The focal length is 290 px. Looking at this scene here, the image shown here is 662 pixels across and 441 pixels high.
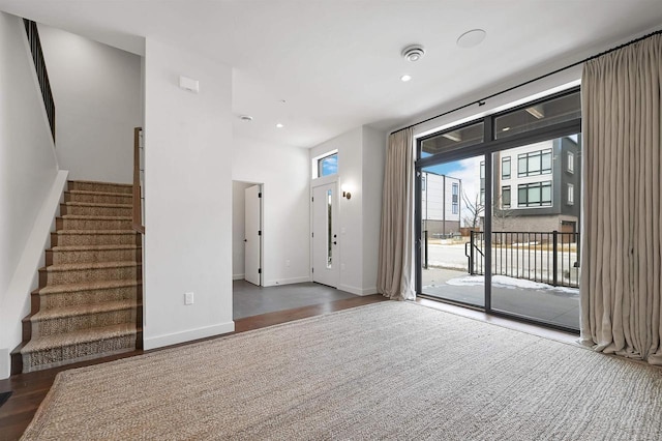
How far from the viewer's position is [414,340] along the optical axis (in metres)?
3.01

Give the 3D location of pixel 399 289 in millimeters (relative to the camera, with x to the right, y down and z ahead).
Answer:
(1147, 1147, 4836)

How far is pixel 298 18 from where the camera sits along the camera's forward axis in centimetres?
254

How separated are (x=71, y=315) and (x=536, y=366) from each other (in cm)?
417

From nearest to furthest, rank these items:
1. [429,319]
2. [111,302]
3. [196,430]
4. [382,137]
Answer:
[196,430] < [111,302] < [429,319] < [382,137]

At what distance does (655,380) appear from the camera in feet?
7.23

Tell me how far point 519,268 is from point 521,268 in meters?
0.03

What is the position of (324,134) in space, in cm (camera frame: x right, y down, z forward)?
(-13, -168, 563)

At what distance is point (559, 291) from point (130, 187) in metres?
6.67

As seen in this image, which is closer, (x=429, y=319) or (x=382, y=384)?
(x=382, y=384)

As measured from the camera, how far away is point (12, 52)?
260cm

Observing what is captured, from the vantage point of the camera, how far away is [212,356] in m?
2.61

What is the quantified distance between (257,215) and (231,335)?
134 inches

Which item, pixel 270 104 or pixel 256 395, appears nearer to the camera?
pixel 256 395

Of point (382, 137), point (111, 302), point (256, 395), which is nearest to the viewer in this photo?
point (256, 395)

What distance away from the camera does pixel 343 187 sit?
5551mm

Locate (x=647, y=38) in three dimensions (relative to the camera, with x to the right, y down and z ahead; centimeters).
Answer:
(282, -162, 259)

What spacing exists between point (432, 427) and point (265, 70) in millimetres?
3666

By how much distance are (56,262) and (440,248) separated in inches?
205

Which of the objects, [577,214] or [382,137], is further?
[382,137]

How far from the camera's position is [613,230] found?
8.95 feet

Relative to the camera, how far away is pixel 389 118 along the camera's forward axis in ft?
15.9

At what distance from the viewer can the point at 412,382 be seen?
218 centimetres
